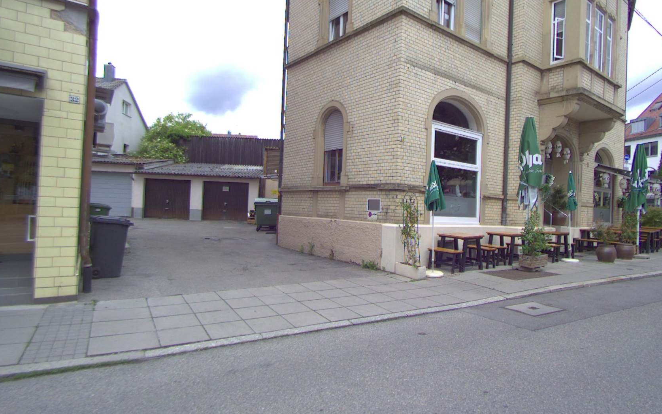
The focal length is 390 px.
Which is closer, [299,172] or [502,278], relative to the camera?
[502,278]

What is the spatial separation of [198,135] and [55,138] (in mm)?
24448

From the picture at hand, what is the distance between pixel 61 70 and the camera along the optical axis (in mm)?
5184

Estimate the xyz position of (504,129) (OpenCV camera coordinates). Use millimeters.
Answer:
(5006, -2158, 11142)

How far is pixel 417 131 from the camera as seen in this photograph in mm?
8987

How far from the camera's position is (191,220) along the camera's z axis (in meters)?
19.9

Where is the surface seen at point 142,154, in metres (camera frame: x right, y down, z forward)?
(-12.81, -3.42, 26.56)

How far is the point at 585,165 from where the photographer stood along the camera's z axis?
14.1m

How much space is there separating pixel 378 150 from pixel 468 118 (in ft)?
11.2

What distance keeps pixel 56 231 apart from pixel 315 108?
23.8 feet

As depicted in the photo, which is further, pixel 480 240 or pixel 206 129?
pixel 206 129

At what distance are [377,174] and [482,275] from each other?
3.06 meters

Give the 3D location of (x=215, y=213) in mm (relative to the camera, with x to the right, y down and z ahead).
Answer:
(-6494, 343, 22125)

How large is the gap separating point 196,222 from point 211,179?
399cm

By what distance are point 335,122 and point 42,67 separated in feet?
22.0

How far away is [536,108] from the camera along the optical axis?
1163 cm

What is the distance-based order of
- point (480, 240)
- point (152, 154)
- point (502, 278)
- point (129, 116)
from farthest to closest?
point (129, 116) → point (152, 154) → point (480, 240) → point (502, 278)

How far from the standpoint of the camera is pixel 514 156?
36.0 ft

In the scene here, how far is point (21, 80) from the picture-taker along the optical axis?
480 cm

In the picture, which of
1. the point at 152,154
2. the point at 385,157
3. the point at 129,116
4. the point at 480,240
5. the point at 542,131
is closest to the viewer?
the point at 385,157

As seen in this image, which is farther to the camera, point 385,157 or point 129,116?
point 129,116

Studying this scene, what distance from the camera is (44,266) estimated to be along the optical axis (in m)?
5.16

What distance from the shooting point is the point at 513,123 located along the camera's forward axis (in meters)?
11.0
